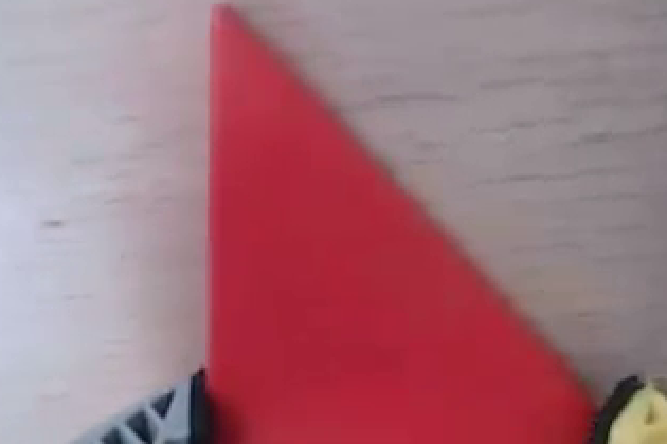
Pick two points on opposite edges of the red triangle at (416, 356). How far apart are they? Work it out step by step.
True size ≈ 4.4 cm
Opposite edges: (206, 355), (562, 358)
Size in the image = √((562 - 206)² + (358 - 355)²) = 356 px
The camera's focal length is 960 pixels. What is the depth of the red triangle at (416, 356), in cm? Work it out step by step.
Distance from the camera = focal length · true size / size in the image = 960 · 4.4 / 356 = 11.9 cm
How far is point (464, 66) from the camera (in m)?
0.104
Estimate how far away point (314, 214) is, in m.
0.110
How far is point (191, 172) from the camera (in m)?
0.110
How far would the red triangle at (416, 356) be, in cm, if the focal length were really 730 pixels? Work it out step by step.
Distance from the camera = focal length · true size / size in the image = 730 · 4.4 / 356 = 9.0 cm
